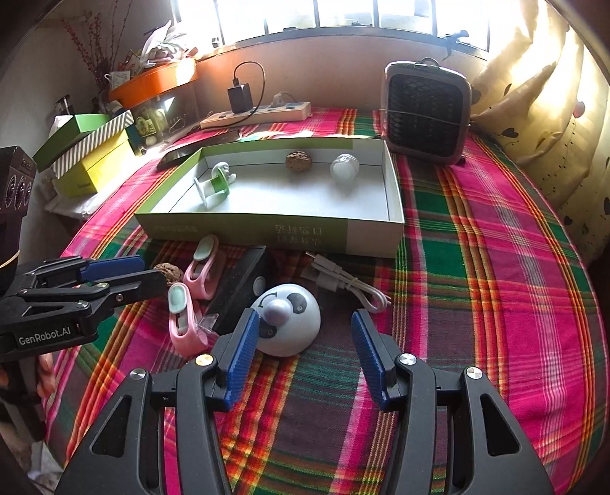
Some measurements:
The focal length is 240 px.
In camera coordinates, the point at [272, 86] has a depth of 499 millimetres.
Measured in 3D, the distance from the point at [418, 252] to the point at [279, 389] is 139 millimetres.
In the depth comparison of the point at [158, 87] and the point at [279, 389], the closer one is the point at [279, 389].
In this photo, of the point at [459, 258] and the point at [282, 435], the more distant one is the point at [459, 258].
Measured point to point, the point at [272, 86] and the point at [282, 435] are 678 millimetres apart.
